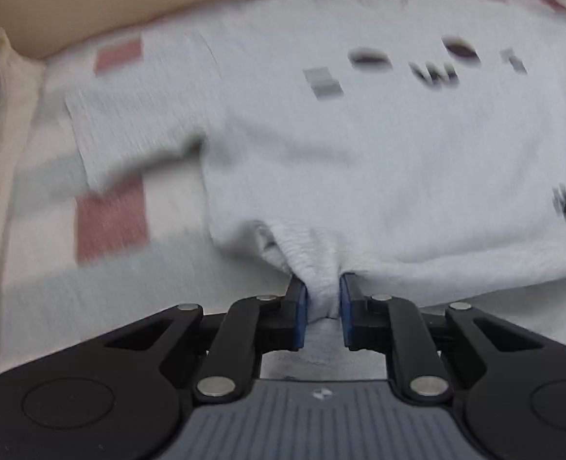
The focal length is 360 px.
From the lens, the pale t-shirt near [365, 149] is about 28.3 centimetres away.
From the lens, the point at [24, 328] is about 22.8 centimetres away.
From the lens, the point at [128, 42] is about 41.5 centimetres away.
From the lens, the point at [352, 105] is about 31.1 centimetres away.
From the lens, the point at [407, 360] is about 7.0 centimetres away.
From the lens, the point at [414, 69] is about 33.6 centimetres away.
